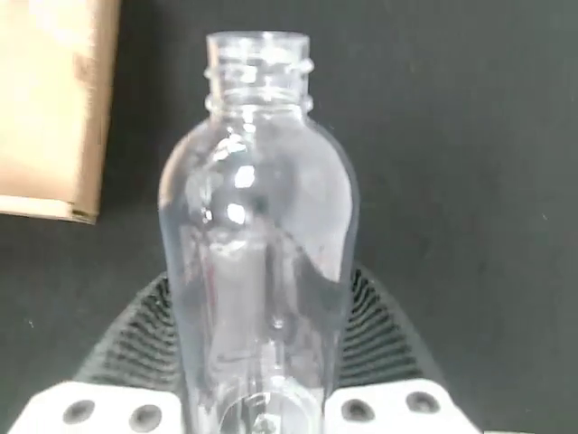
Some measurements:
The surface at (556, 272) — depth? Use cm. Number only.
29.1
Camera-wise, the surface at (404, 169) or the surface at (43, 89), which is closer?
surface at (43, 89)
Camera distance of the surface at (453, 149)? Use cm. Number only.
28.6
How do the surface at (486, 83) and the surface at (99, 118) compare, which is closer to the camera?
surface at (99, 118)
